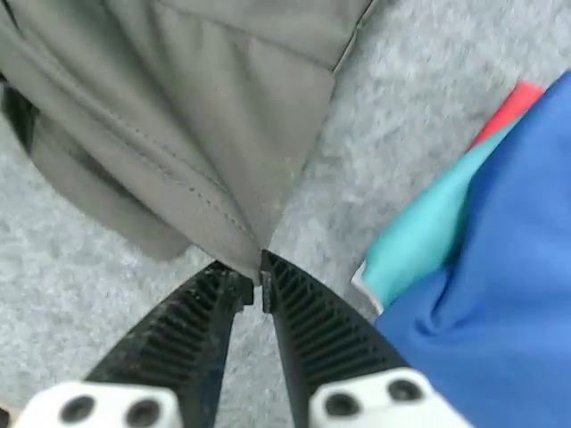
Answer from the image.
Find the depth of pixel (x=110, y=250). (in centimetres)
19.9 cm.
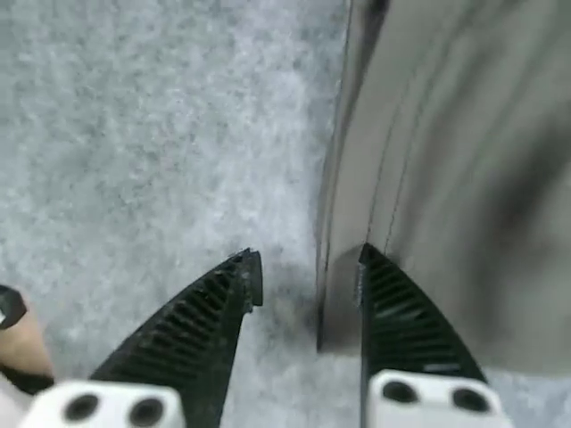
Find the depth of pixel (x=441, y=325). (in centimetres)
9.2 cm.
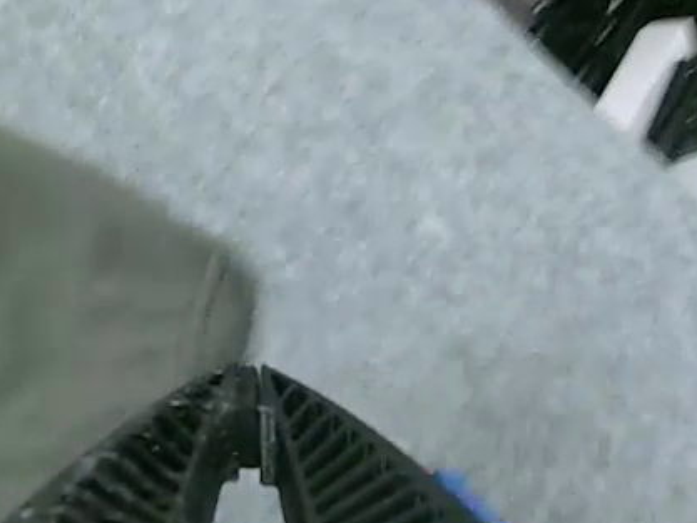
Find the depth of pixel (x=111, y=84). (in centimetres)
29.4 cm.
